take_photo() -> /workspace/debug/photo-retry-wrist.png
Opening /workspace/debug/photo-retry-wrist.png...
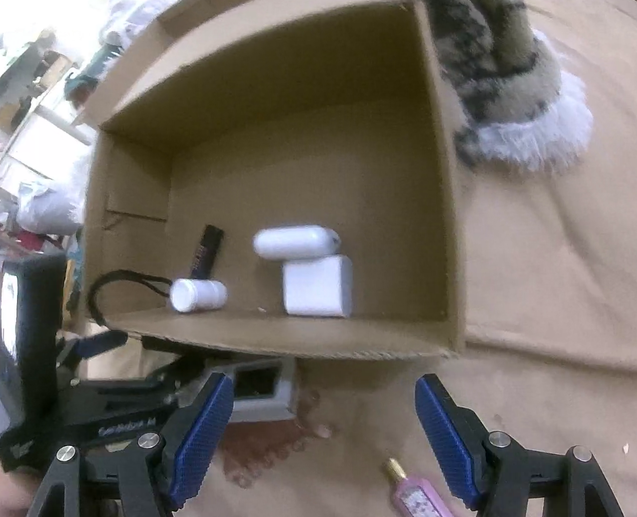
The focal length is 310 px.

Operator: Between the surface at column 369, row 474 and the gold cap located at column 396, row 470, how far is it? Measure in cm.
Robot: Approx. 2.0 centimetres.
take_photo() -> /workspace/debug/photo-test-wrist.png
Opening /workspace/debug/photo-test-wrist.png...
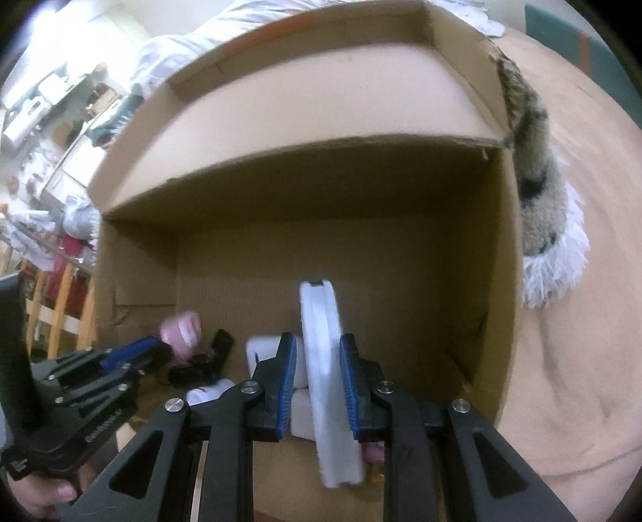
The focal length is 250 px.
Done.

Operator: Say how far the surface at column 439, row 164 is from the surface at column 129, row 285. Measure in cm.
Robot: Approx. 25.9 centimetres.
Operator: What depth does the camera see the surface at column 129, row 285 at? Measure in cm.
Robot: Approx. 18.8 centimetres.
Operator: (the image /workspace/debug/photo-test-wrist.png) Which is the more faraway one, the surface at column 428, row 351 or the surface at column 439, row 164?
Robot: The surface at column 428, row 351.
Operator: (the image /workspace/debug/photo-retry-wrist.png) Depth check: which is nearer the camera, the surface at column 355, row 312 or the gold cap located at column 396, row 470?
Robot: The gold cap located at column 396, row 470.
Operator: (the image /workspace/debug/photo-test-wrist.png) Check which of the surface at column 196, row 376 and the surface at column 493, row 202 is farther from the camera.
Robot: The surface at column 196, row 376.
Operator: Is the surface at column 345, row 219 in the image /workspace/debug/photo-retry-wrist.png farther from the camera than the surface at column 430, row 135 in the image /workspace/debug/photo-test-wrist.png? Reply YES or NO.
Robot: YES.
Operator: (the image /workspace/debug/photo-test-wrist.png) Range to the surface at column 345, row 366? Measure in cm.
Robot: Approx. 9.5 centimetres.
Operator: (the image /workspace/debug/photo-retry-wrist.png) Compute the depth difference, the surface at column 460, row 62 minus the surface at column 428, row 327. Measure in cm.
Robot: Approx. 4.9 centimetres.
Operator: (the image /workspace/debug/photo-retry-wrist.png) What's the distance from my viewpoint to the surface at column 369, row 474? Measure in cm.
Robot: Approx. 16.3 centimetres.
